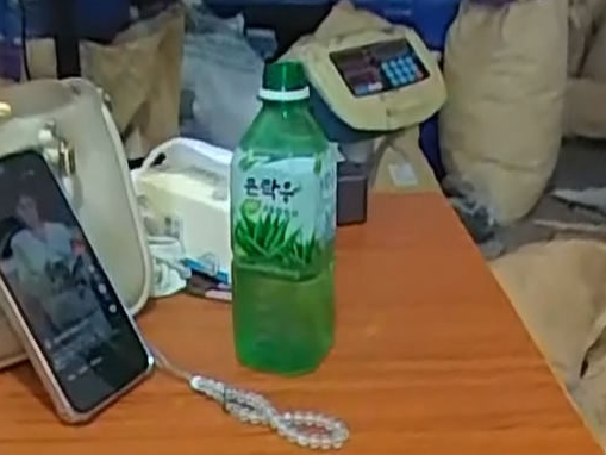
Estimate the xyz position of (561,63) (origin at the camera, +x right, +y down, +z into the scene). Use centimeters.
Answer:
(63.6, -40.3, 220.0)

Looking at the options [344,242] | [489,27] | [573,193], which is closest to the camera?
[344,242]

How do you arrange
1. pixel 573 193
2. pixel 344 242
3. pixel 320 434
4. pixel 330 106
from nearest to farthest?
pixel 320 434 < pixel 344 242 < pixel 330 106 < pixel 573 193

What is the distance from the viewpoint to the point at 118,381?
0.571 m

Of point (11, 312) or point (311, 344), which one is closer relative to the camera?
point (11, 312)

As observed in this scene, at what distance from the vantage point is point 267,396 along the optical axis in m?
0.557

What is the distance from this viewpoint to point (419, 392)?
0.579 metres

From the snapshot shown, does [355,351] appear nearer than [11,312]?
No

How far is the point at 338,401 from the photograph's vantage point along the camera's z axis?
0.560 metres

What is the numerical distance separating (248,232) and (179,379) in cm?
10.8

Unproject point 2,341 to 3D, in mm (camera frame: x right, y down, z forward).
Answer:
(-191, 72, 563)

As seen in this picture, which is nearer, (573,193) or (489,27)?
(489,27)

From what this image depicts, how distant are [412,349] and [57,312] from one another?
0.805ft

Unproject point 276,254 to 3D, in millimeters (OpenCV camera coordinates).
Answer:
(-16, 17, 558)

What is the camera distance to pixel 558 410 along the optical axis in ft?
1.813

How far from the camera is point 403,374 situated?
598 millimetres

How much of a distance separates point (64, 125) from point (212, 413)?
21.1 cm

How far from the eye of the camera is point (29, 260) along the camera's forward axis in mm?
542

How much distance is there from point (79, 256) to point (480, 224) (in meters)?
1.684

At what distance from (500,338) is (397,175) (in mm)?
1373

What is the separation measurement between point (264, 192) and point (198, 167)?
0.198 m

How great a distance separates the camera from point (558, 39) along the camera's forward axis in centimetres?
224.7

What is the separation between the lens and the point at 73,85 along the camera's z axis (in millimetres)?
632
